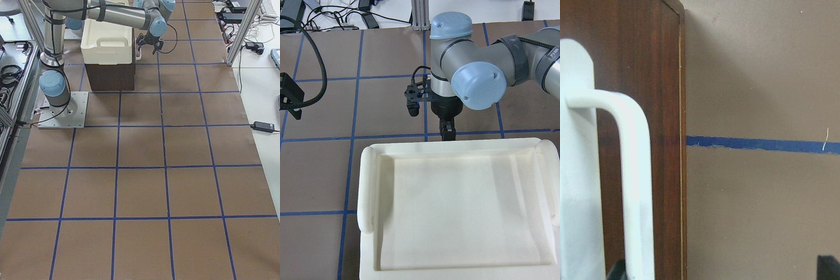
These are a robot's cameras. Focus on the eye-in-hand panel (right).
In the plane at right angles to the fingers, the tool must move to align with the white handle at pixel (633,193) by 1.6 inches left and 1.8 inches up.
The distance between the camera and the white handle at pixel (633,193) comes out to 4.8 inches.
